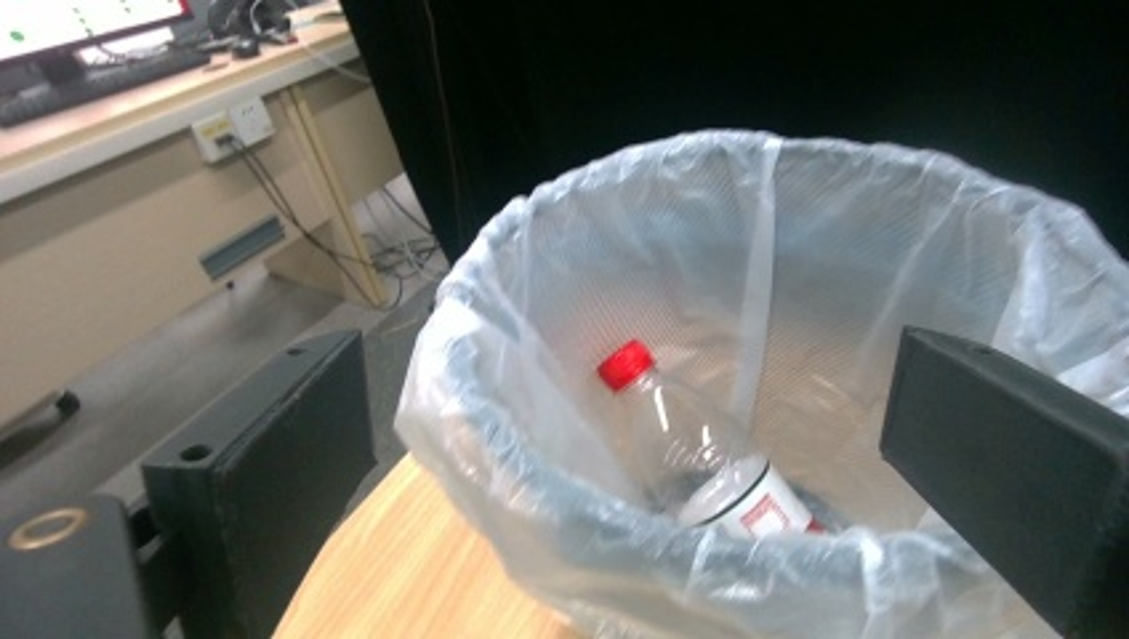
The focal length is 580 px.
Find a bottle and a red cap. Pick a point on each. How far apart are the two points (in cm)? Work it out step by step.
Bottle: pixel (714, 485), depth: about 29.9 cm
Red cap: pixel (629, 363), depth: about 32.7 cm
Difference in the image plane: about 7.4 cm
Depth difference = 32.7 - 29.9 = 2.8 cm
Distance = sqrt(difference in the image plane^2 + depth difference^2) = sqrt(7.4^2 + 2.8^2) = 7.9 cm
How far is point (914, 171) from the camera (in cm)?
25.5
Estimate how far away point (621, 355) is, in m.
0.329
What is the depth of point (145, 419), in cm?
155.0
